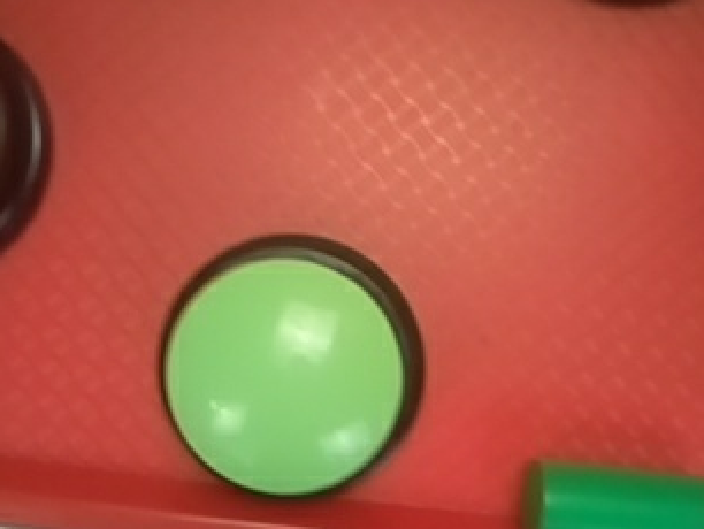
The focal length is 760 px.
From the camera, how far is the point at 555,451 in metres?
0.247

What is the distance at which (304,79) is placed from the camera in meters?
0.258

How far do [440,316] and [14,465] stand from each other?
5.93 inches

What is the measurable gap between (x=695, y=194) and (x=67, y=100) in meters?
0.210

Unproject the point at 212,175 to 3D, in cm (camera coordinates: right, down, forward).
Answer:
(-4.5, -2.9, 25.6)

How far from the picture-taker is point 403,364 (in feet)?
0.740

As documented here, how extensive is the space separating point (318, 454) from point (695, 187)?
0.153m

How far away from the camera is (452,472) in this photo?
0.247 m

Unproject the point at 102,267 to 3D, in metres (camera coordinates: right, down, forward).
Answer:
(-0.082, 0.001, 0.255)

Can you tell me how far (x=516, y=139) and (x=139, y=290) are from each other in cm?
13.4

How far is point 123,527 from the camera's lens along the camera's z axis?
0.238m

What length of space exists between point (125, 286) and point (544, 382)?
0.142 metres

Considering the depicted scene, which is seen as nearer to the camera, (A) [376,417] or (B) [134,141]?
(A) [376,417]

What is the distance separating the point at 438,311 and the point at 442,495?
6.2 centimetres

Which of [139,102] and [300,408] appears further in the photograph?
[139,102]

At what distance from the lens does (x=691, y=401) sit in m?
0.247

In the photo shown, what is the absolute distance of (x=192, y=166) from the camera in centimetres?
25.7

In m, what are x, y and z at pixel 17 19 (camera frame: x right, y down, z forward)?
(-0.110, -0.080, 0.261)

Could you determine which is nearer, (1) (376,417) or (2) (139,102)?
(1) (376,417)

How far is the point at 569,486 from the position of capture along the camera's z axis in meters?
0.224

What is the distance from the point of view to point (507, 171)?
0.254m
